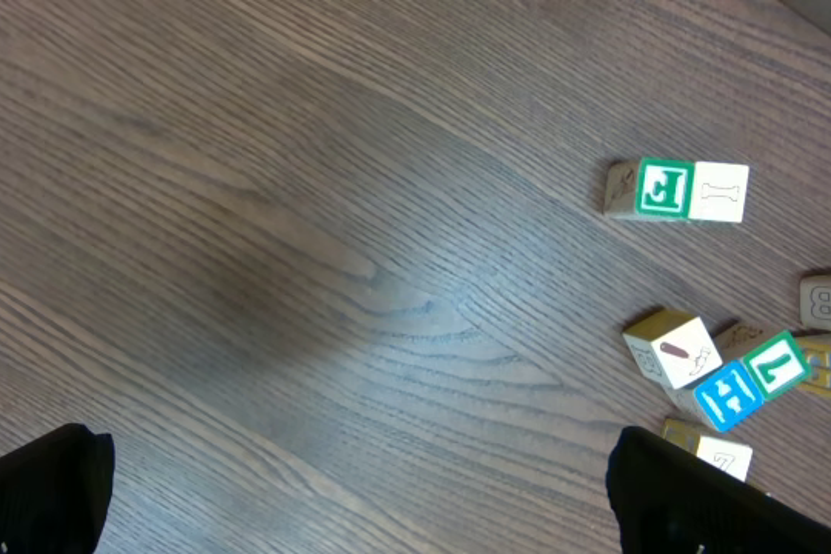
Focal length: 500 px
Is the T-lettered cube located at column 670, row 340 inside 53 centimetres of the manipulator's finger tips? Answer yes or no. yes
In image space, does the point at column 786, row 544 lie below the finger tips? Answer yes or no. Yes.
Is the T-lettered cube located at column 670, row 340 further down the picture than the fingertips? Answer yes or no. No.
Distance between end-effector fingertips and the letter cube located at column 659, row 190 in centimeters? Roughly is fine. Looks like 25 centimetres.
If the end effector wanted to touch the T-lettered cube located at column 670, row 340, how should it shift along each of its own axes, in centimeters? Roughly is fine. It's 18 centimetres to the right, 8 centimetres down and 16 centimetres forward.
